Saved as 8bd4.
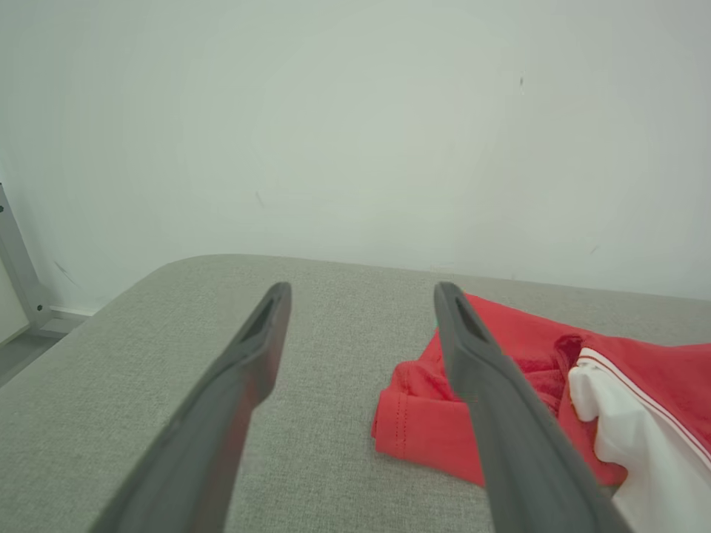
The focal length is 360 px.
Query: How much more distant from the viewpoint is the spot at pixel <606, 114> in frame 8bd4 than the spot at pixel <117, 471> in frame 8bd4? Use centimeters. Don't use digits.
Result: twenty-eight centimetres
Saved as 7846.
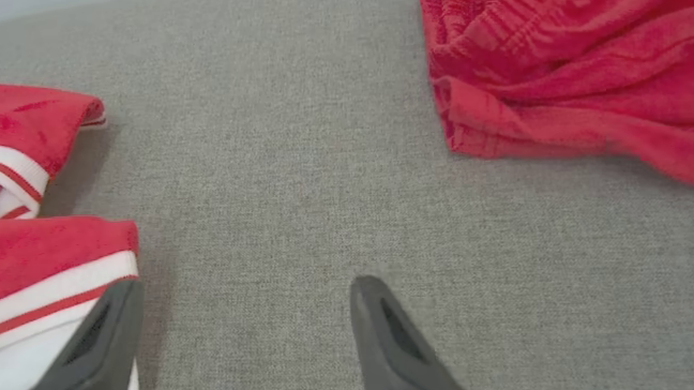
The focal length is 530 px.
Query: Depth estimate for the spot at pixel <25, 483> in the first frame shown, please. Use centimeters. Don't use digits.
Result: twenty centimetres
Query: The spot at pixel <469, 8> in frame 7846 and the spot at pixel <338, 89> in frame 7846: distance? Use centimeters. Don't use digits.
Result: seven centimetres
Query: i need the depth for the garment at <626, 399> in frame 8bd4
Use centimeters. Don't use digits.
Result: twenty-one centimetres
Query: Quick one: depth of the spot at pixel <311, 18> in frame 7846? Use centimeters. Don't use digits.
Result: thirty centimetres
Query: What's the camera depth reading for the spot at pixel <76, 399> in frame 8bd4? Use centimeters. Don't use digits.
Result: twenty-six centimetres
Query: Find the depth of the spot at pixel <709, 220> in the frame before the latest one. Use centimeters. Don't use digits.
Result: fifty-four centimetres
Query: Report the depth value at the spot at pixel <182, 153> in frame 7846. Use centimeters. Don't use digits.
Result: twenty-three centimetres
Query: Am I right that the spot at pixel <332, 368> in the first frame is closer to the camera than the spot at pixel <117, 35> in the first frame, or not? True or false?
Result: true
